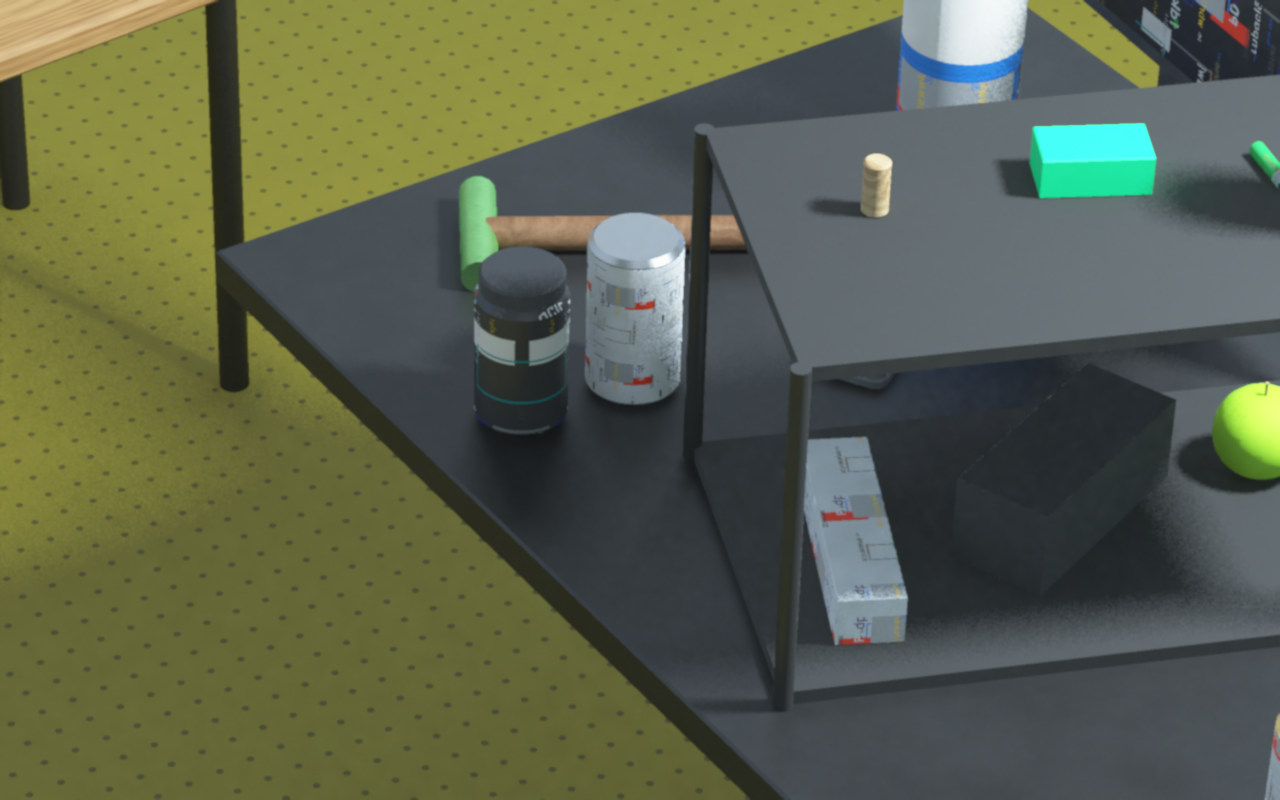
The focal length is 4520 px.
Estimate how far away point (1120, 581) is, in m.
2.97
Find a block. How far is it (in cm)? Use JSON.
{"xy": [1092, 161], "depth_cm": 285.8}
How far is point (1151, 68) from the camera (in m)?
4.74
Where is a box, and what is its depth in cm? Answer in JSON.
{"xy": [853, 543], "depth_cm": 293.2}
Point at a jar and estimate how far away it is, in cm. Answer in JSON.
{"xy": [521, 341], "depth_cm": 304.2}
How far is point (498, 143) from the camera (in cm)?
459.1
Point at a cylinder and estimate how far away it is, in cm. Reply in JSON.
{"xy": [876, 185], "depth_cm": 283.4}
